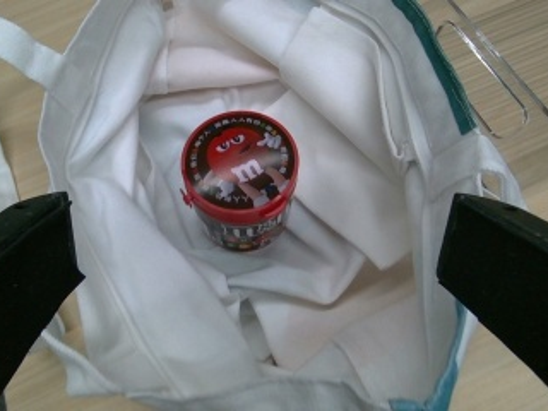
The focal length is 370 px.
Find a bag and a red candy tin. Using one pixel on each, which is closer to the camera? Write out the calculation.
Bag: at (315, 322), depth ≈ 22.5 cm
Red candy tin: at (240, 160), depth ≈ 19.8 cm
Compare the depths: 19.8 < 22.5
Closer to the camera: red candy tin
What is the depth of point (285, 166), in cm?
19.6
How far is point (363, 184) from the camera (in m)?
0.261
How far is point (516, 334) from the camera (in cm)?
7.5
